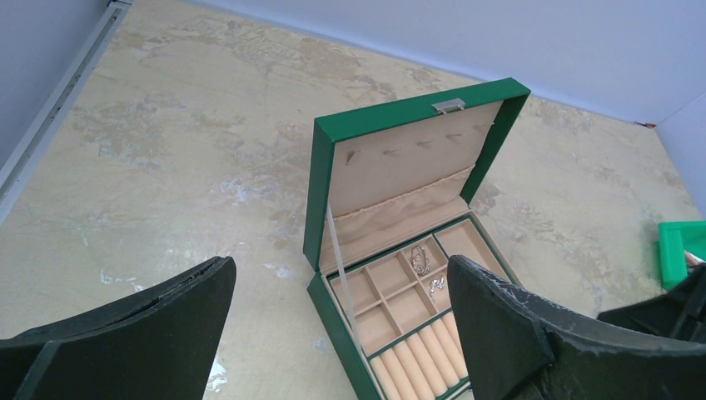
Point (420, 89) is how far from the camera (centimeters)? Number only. 65.8
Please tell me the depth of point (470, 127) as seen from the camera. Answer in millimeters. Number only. 374
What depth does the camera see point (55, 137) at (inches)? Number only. 16.4
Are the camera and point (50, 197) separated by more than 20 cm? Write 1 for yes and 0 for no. 1
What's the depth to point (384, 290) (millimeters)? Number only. 398
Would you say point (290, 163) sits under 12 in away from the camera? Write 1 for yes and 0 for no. 0
